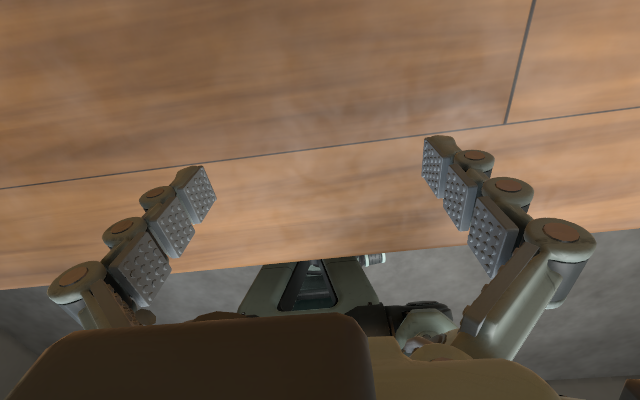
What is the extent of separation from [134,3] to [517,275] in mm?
233

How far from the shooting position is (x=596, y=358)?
205.8 cm

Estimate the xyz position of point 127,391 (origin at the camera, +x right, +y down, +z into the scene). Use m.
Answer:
(-0.015, 0.015, 0.021)

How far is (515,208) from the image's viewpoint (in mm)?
86

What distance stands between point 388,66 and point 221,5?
0.111 metres

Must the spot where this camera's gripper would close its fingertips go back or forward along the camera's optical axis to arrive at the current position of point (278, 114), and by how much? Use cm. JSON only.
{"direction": "forward", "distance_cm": 5.3}

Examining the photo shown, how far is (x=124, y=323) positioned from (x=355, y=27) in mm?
188

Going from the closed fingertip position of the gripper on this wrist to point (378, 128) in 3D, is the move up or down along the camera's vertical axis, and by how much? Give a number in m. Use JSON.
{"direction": "up", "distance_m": 0.038}

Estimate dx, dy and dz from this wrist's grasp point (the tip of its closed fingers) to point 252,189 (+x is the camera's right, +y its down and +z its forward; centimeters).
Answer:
(-5.5, 0.7, 8.9)

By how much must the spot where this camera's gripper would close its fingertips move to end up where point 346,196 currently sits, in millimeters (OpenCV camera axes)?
(27, 13, 93)

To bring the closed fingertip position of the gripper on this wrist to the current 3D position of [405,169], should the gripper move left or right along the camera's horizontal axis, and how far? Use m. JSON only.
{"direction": "right", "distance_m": 0.075}

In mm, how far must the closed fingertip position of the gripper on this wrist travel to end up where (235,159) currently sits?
99

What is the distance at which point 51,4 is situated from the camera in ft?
0.544

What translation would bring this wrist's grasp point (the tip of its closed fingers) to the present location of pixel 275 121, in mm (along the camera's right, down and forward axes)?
(-30, -43, 56)

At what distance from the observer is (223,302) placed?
1695 mm

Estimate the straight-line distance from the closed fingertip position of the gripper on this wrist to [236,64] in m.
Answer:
0.098

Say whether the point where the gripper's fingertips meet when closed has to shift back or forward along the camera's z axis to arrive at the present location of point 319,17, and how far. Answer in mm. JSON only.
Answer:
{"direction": "forward", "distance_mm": 20}

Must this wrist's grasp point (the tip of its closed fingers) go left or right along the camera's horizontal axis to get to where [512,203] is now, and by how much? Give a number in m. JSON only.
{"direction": "right", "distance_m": 0.066}

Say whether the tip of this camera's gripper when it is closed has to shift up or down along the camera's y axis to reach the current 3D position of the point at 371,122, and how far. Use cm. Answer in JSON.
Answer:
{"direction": "up", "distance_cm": 4.2}

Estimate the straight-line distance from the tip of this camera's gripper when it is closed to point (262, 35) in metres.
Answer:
0.098
